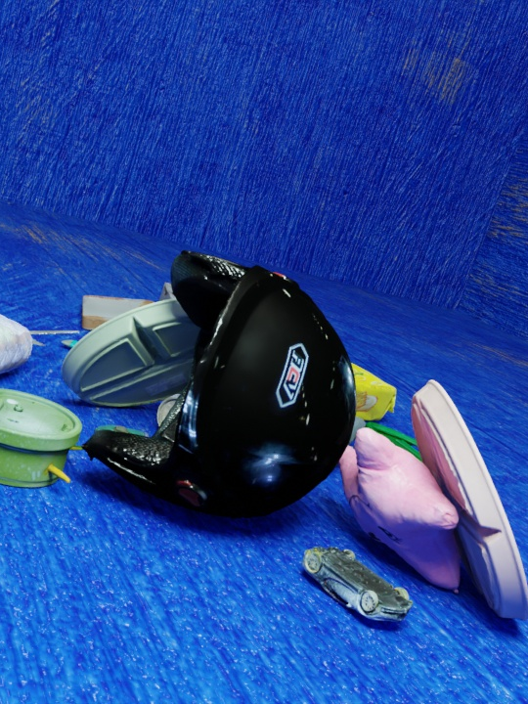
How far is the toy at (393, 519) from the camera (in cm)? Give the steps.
Edges: (339, 460), (459, 553)
Actual size ≈ 14.5 cm
Apparent size = √((459 − 339)² + (553 − 460)²) = 152 px
Focal length ≈ 900 px
Depth = focal length × actual size ÷ apparent size = 900 × 14.5 ÷ 152 = 85.9 cm
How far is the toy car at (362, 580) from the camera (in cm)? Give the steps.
Edges: (306, 550), (404, 618)
Actual size ≈ 10.2 cm
Apparent size = √((404 − 306)² + (618 − 550)²) = 119 px
Depth = focal length × actual size ÷ apparent size = 900 × 10.2 ÷ 119 = 77.1 cm
